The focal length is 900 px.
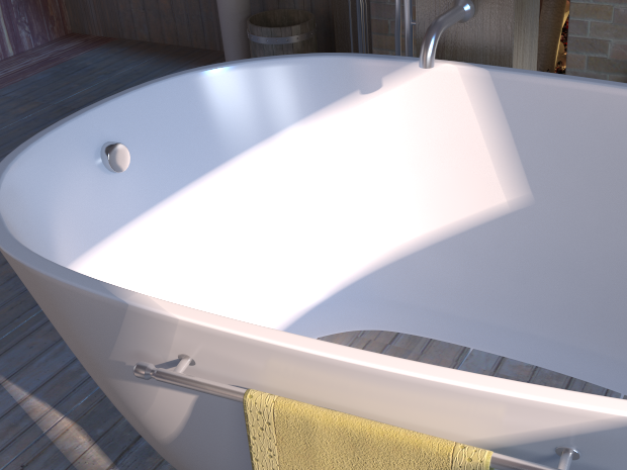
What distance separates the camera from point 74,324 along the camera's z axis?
59.9 inches

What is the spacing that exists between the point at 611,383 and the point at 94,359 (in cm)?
120

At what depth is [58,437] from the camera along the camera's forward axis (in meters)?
2.10

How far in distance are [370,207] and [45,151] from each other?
0.84 meters

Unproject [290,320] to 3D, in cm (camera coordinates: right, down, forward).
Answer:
(-6, 23, 237)

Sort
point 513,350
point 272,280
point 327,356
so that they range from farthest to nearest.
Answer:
point 272,280 → point 513,350 → point 327,356

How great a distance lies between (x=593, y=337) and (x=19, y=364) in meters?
1.45

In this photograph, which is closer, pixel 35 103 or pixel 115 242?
pixel 115 242

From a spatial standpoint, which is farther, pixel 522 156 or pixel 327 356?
pixel 522 156

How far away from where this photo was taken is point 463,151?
222 cm

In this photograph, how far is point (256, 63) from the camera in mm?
2305

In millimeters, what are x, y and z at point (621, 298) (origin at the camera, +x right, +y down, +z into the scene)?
(732, 151, 2081)

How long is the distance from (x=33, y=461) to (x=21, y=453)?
2.0 inches

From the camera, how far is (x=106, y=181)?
2.08 m

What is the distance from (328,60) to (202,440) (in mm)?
1124

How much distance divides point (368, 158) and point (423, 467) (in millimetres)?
1267

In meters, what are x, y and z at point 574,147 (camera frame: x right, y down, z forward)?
(0.61, -0.21, 2.07)

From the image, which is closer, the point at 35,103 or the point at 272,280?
the point at 272,280

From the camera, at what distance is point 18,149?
1.90 metres

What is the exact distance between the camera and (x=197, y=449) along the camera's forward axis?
1.59 meters

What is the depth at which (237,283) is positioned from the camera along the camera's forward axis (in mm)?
2325

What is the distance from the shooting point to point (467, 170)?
223 cm

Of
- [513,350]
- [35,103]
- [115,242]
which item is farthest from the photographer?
[35,103]
